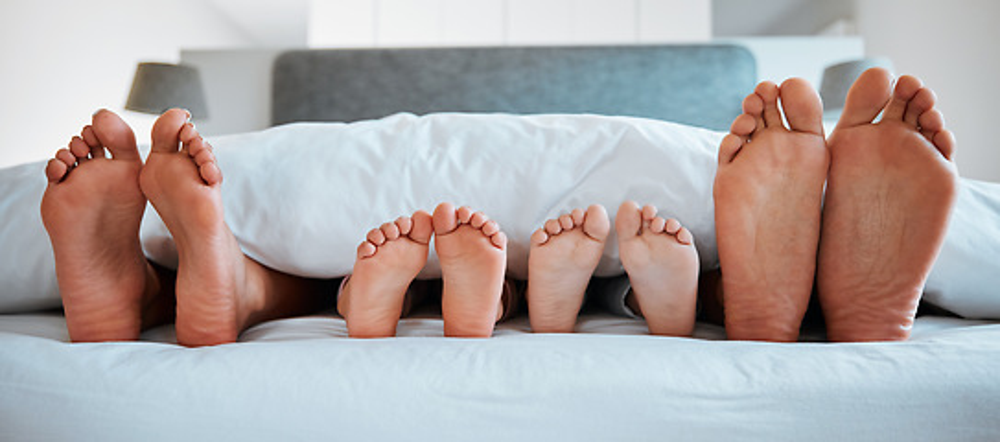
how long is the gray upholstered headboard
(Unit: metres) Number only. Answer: 1.55
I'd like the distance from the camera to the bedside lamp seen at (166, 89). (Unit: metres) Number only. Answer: 2.78
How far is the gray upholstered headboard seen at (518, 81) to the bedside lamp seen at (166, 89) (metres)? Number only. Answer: 1.20
